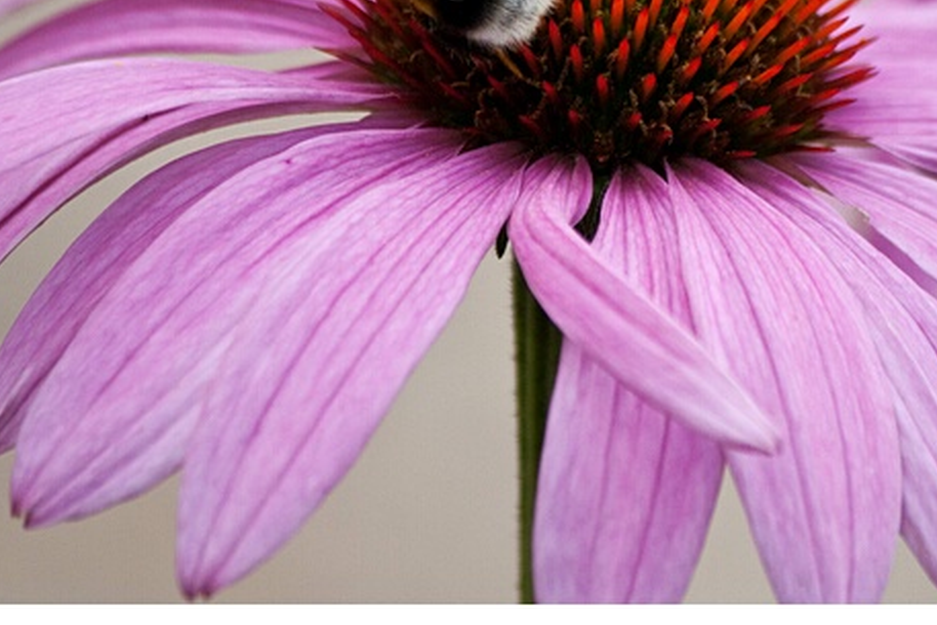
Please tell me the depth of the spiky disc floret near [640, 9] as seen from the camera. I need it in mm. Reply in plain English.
The depth of the spiky disc floret near [640, 9] is 172 mm.
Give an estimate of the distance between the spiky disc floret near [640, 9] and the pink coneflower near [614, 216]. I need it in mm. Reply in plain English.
Taking depth into account, the spiky disc floret near [640, 9] and the pink coneflower near [614, 216] are 16 mm apart.
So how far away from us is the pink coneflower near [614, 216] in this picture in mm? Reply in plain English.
Along the camera's viewing axis, the pink coneflower near [614, 216] is 162 mm out.
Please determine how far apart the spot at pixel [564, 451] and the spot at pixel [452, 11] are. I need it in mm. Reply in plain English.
A straight line from the spot at pixel [564, 451] to the spot at pixel [452, 11] would be 29 mm long.
